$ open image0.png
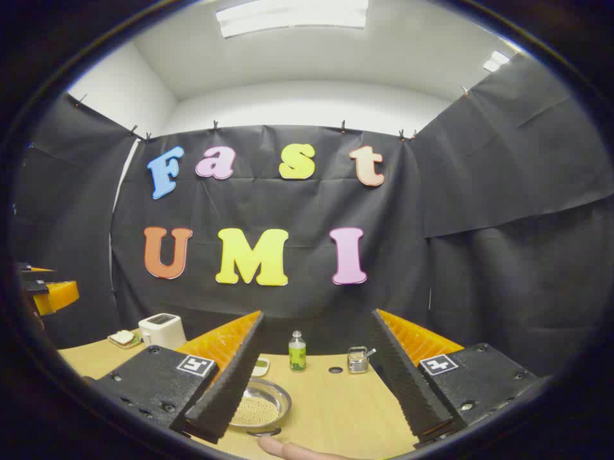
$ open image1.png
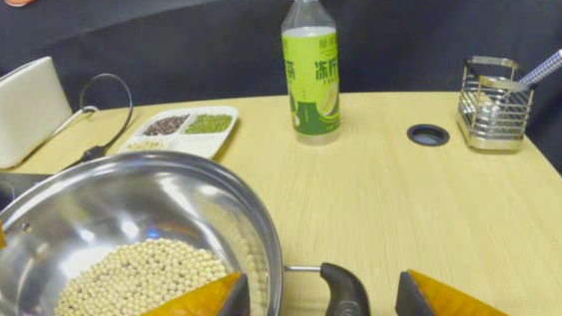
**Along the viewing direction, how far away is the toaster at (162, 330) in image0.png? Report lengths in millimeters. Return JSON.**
{"value_mm": 558}

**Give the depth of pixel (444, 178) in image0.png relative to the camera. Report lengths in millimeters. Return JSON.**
{"value_mm": 882}

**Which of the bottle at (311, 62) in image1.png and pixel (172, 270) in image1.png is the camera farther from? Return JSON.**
{"value": "bottle at (311, 62) in image1.png"}

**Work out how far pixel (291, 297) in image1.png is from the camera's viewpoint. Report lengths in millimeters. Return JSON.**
{"value_mm": 215}

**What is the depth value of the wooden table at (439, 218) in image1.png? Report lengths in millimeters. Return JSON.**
{"value_mm": 257}

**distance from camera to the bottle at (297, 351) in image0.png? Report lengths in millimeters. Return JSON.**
{"value_mm": 599}

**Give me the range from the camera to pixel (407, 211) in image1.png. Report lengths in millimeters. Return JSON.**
{"value_mm": 272}

